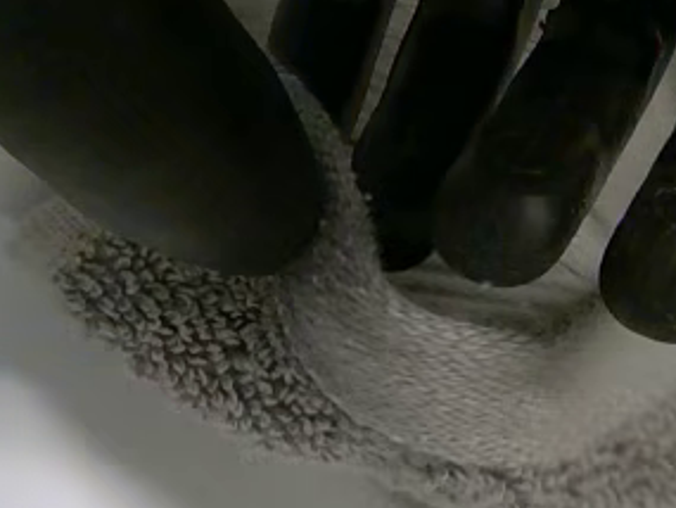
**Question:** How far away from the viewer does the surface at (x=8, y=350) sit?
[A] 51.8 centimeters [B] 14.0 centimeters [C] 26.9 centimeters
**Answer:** B

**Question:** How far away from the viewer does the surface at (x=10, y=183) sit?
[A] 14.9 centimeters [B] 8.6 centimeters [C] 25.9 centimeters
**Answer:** A

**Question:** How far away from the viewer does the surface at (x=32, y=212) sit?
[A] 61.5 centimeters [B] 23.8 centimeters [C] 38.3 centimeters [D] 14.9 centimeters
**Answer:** D

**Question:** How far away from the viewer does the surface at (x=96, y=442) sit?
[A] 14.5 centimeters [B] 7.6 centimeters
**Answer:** A

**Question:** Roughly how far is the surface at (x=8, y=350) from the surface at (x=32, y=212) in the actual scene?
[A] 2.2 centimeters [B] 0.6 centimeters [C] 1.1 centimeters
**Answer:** A

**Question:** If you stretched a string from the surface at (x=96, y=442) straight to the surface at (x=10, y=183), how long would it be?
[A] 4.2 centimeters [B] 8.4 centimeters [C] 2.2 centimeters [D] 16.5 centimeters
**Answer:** A

